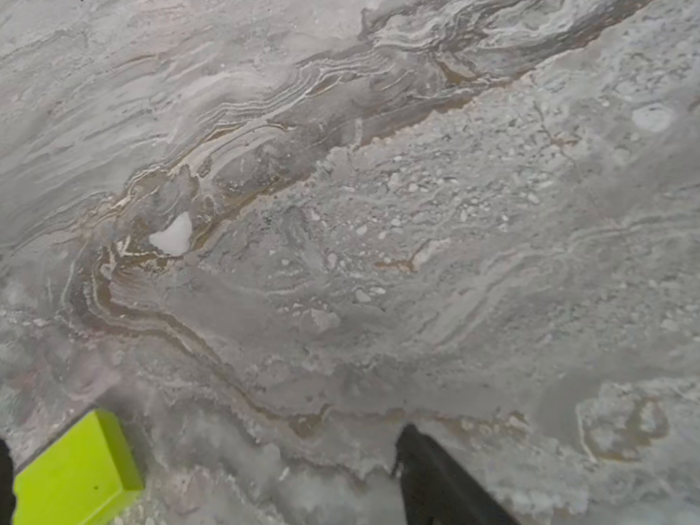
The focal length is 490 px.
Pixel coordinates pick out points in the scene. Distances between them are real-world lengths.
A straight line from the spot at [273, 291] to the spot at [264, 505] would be 68 mm long.
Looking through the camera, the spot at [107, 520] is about 170 mm away.
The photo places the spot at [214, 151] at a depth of 225 mm.
